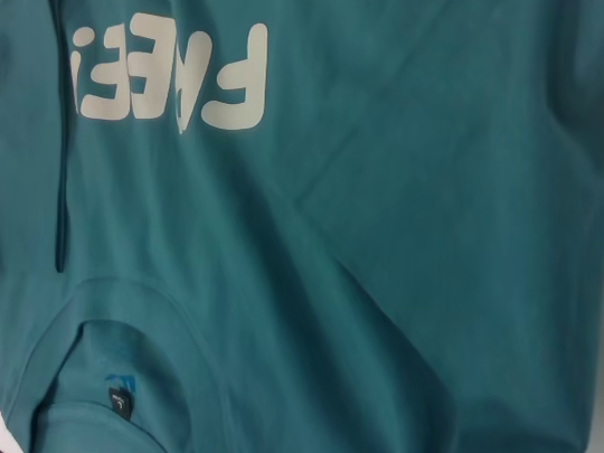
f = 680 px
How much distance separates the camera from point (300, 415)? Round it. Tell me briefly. I'd say 26 centimetres.
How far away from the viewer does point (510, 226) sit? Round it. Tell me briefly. I'd estimate 22 centimetres.
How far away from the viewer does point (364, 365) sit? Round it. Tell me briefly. It's about 25 centimetres away.
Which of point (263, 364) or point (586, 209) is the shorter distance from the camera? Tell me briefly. That's point (586, 209).
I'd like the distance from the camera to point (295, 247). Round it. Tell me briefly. Its depth is about 27 centimetres.
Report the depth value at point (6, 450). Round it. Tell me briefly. The depth is 43 centimetres.
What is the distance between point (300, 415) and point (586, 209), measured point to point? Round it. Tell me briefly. Roughly 13 centimetres.
